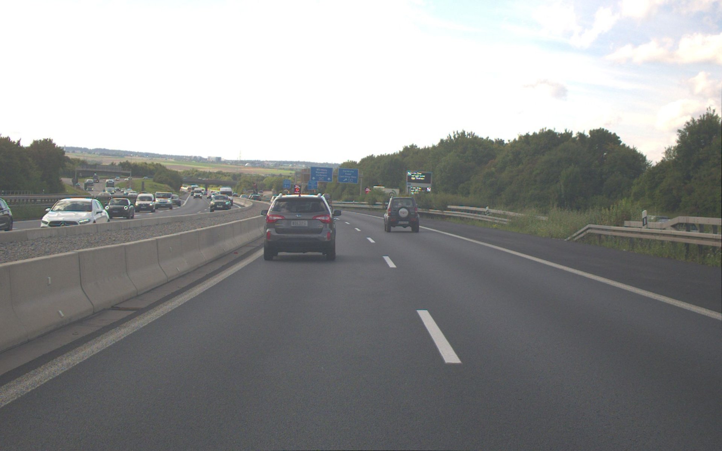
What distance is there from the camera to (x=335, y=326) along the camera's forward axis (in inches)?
609

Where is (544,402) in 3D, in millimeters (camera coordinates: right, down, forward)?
(1446, 1403, 10001)

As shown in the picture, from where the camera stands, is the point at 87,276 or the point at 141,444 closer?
the point at 141,444

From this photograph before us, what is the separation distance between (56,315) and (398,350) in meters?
4.32

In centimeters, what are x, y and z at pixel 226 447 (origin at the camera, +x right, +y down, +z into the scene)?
(-81, 139, 795)

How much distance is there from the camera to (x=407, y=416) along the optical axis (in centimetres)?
930

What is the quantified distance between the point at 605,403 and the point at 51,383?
4.55 m

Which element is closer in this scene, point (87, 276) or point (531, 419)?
point (531, 419)

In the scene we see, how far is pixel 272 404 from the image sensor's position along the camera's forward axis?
974cm

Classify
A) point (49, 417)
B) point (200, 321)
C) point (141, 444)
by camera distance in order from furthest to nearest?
1. point (200, 321)
2. point (49, 417)
3. point (141, 444)

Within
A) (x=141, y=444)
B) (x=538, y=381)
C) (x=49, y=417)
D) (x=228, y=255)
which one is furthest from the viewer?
(x=228, y=255)

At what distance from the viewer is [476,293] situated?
848 inches

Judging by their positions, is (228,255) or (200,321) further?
(228,255)

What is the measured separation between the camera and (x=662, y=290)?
2200cm

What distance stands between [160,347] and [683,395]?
571 centimetres

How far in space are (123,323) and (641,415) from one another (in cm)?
872

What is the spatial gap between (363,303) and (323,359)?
695 centimetres

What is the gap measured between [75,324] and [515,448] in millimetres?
8981

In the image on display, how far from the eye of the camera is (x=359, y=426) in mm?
8831

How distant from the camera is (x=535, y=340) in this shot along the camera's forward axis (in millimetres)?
14349

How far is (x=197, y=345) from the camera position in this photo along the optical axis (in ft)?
44.8

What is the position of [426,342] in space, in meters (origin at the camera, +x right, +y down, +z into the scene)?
(0.74, 1.31, 13.97)

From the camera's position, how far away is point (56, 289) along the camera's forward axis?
51.3 feet
